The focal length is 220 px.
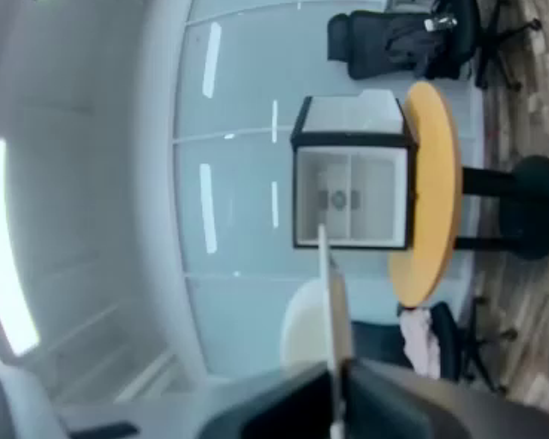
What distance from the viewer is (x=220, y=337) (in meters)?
1.883

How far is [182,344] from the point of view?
204.0cm

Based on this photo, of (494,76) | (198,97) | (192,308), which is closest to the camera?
(494,76)

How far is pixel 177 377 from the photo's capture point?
2069 millimetres

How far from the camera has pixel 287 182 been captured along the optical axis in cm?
154.6

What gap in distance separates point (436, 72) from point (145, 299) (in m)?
2.959

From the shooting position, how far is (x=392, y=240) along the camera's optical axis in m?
0.806

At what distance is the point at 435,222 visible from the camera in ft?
1.787

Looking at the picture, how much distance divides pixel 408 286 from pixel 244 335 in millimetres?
1504

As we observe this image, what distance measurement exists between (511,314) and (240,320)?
1954 millimetres

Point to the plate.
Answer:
(334,304)

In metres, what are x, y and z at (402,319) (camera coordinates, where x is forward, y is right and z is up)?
(1.220, 0.830, -0.660)

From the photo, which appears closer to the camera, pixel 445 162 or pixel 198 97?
pixel 445 162

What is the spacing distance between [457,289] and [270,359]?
1673 mm

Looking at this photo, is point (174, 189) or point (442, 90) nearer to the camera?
point (442, 90)

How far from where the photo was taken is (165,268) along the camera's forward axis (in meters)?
1.974

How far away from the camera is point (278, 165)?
5.112ft

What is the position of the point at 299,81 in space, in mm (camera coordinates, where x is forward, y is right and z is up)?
(1468, 132, 959)
